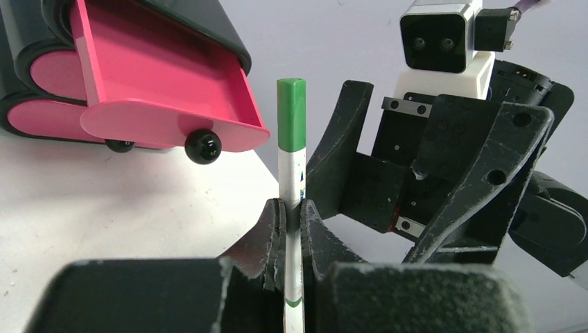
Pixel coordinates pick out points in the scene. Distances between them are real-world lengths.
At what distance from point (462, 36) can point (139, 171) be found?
350 mm

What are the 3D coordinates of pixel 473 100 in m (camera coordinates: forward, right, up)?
(0.173, 0.102, 0.040)

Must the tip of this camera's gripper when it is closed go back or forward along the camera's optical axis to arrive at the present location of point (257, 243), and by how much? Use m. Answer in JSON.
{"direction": "back", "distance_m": 0.061}

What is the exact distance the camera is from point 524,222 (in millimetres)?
232

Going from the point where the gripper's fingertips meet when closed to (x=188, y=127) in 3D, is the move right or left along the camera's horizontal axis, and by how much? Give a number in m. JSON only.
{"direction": "left", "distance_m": 0.087}

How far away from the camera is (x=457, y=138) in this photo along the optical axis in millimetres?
177

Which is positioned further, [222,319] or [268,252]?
[268,252]

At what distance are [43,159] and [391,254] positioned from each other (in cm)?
60.6

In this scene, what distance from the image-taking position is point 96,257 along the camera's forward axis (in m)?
0.268

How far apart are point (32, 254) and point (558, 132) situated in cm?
65.3

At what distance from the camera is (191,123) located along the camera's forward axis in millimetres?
241

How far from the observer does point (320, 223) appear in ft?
0.354

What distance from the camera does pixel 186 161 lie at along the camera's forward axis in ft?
1.404

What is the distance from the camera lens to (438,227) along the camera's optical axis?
0.138 metres

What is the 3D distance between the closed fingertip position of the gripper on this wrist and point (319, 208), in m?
0.060

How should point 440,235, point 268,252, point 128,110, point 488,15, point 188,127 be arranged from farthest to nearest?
1. point 188,127
2. point 128,110
3. point 488,15
4. point 440,235
5. point 268,252

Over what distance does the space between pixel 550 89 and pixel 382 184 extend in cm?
14.6

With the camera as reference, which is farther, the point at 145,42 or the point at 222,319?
the point at 145,42

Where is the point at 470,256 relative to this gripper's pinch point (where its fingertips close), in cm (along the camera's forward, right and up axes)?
(1.5, 9.6, -2.9)

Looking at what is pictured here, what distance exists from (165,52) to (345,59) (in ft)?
1.218

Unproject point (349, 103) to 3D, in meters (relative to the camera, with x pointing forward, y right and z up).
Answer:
(0.212, 0.036, 0.046)

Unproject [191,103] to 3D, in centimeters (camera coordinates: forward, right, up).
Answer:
(29.4, -10.4, 6.5)

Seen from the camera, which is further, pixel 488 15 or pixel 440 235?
pixel 488 15

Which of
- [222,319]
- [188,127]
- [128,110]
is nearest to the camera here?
[222,319]

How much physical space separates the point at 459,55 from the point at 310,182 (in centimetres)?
12.1

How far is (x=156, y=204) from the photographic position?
0.349m

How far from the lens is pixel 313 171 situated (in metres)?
0.186
